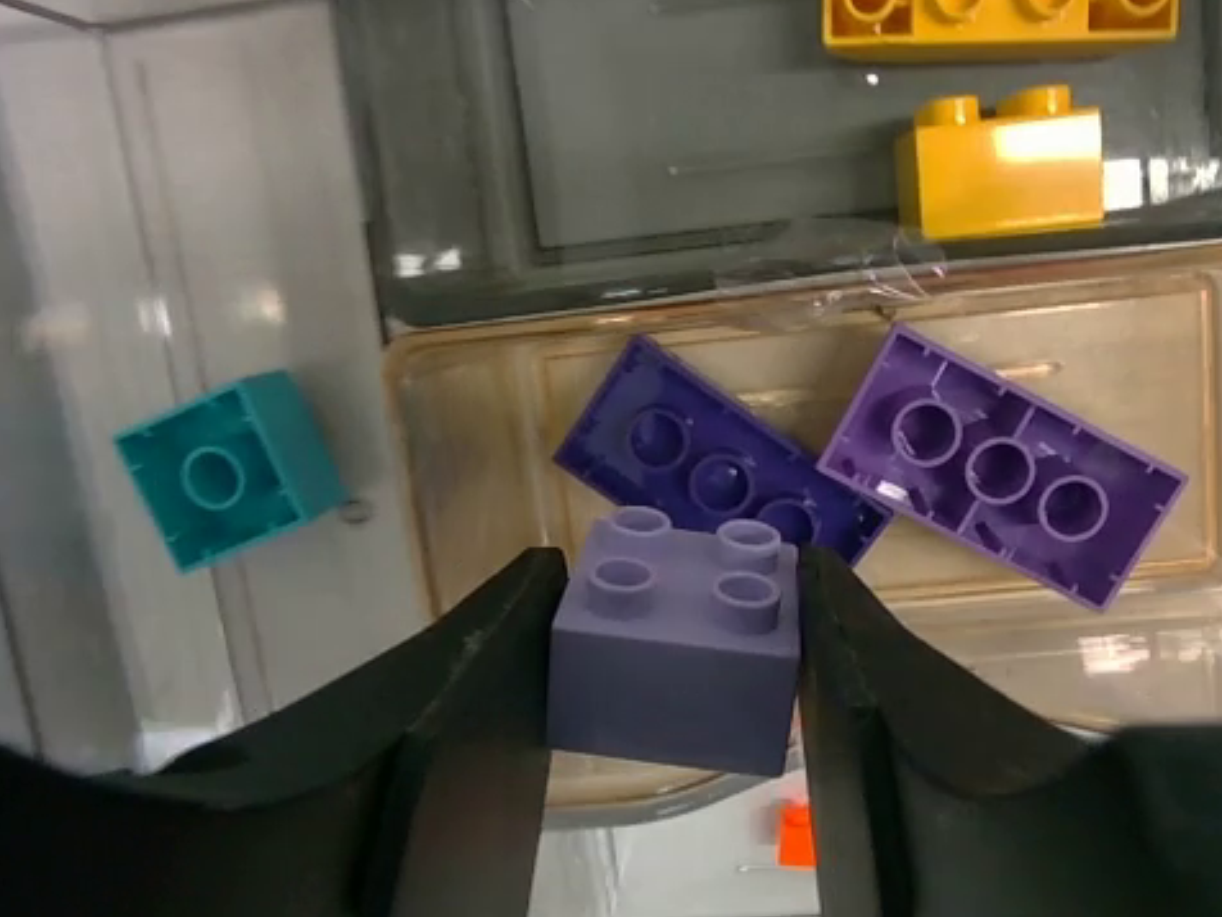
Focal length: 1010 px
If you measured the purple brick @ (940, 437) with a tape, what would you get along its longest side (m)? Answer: I'd put the purple brick @ (940, 437) at 0.062 m.
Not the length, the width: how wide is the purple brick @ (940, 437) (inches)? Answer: Best guess: 1.2 in.
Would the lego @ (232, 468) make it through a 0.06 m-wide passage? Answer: yes
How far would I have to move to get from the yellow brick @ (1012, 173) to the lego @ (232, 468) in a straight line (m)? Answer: Looks like 0.163 m.
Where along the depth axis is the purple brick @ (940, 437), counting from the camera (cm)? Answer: 19.1 cm from the camera.
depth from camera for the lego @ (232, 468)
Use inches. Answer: About 8.1 in.
